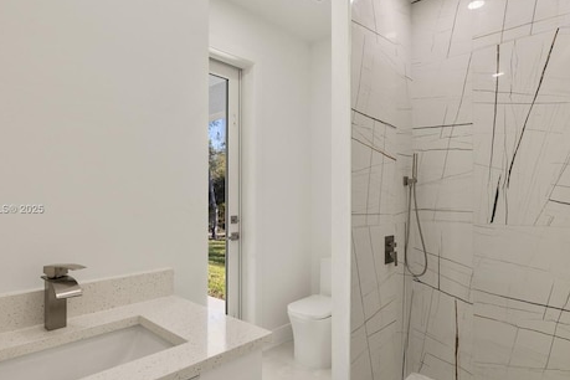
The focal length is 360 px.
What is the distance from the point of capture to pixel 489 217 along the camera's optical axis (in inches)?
89.4

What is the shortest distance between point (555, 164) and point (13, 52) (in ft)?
8.40

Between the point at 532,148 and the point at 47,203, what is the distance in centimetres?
244

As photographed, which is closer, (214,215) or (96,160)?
(96,160)

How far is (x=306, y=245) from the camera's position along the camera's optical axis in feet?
10.9

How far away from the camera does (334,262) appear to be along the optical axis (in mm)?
2087

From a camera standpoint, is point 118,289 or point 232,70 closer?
point 118,289

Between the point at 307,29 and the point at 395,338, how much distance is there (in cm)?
255

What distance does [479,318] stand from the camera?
228cm

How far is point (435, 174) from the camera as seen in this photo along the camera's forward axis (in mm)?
2500

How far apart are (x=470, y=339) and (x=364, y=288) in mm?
869

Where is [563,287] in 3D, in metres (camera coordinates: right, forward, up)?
(1.57, 2.02, -0.55)

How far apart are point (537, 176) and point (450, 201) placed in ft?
1.64

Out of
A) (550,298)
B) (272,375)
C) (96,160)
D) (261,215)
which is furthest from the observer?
(261,215)

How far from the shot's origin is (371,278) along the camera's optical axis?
7.10ft

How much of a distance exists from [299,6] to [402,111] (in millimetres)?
1127

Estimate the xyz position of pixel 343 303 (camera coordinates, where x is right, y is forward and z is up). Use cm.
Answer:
(33, 203, -65)

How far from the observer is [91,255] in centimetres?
127

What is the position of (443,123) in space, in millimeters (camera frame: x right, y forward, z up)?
(1069, 2467, 442)

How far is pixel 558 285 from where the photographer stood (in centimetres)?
203

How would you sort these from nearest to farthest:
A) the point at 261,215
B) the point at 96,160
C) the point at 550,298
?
the point at 96,160, the point at 550,298, the point at 261,215

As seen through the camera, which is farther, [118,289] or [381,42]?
[381,42]

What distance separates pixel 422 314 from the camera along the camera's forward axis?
8.32ft
